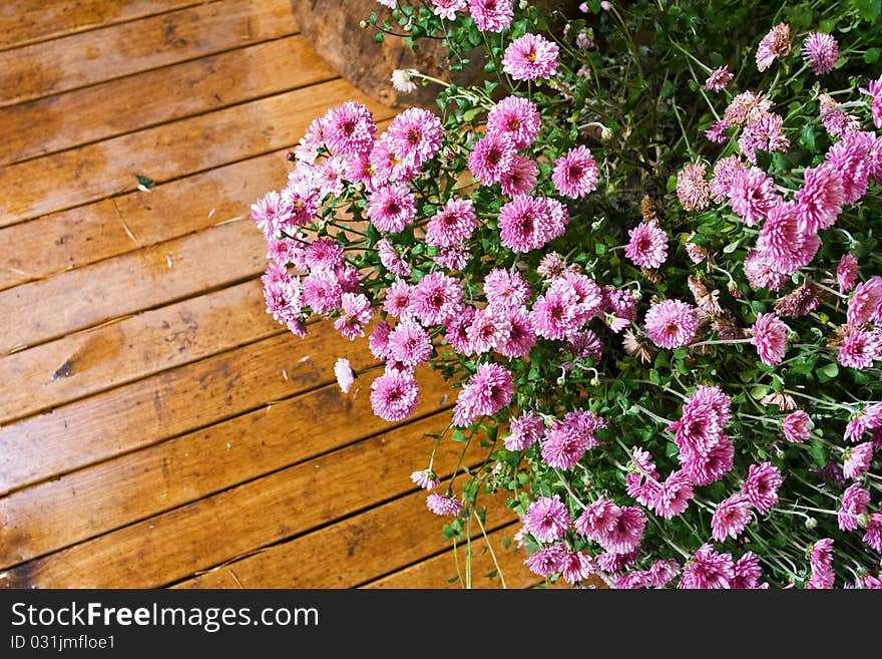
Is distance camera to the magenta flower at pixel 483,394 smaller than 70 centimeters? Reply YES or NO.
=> NO.
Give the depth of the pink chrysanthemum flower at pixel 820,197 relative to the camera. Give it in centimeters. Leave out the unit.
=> 85.3
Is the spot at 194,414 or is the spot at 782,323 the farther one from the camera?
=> spot at 194,414
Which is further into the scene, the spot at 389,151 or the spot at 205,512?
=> spot at 205,512
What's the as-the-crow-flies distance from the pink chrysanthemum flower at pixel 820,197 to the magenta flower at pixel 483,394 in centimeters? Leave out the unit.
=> 28.7
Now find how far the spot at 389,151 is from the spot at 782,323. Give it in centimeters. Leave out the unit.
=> 32.8
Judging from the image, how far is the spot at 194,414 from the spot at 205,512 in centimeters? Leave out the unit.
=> 11.1
